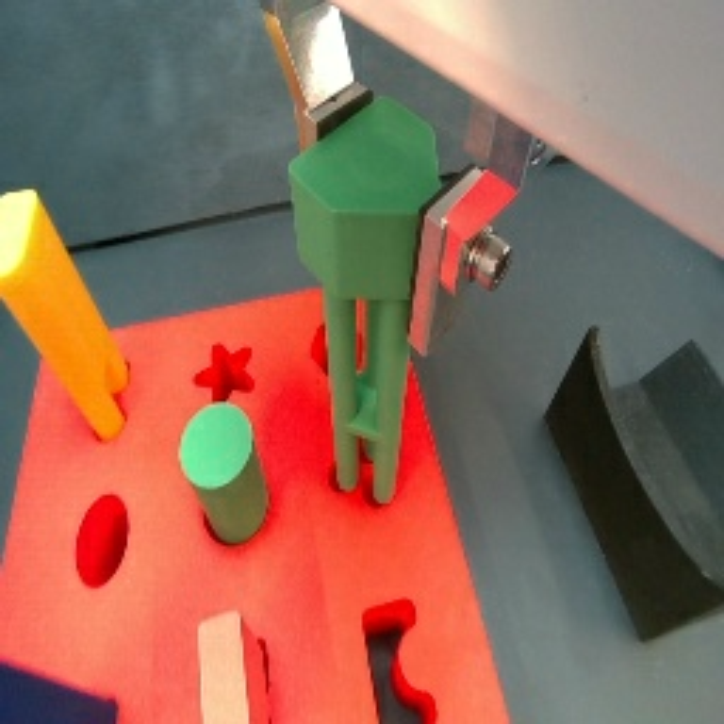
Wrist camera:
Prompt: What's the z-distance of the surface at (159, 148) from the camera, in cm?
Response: 38.6cm.

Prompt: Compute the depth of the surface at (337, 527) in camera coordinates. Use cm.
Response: 23.2cm.

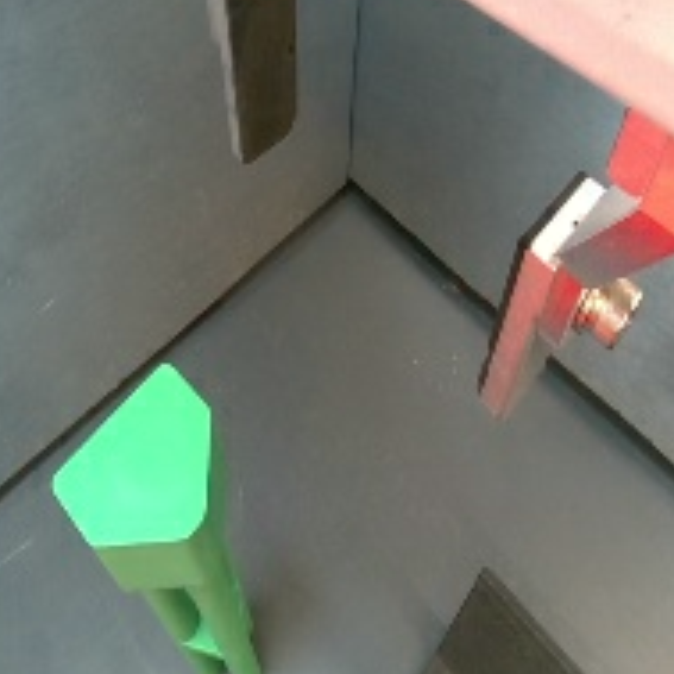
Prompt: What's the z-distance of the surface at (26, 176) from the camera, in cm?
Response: 30.0cm.

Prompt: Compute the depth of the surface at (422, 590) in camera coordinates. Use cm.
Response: 28.0cm.

